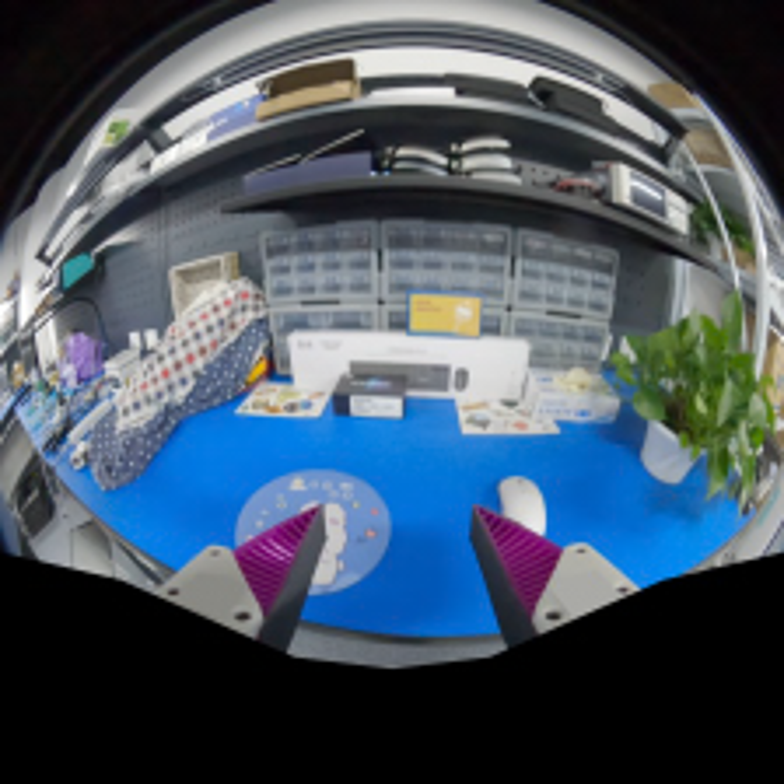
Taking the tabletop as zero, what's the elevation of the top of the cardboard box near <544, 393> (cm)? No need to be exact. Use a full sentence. Measured up from the tabletop, the highest point of the cardboard box near <544, 393> is at 7 cm.
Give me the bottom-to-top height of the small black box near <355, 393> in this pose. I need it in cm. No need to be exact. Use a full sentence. In this pose, the height of the small black box near <355, 393> is 5 cm.
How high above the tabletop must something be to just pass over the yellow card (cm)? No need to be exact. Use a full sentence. The top of the yellow card is 22 cm above the tabletop.
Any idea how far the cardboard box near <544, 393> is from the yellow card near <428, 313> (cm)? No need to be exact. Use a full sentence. The distance from the cardboard box near <544, 393> to the yellow card near <428, 313> is 28 cm.
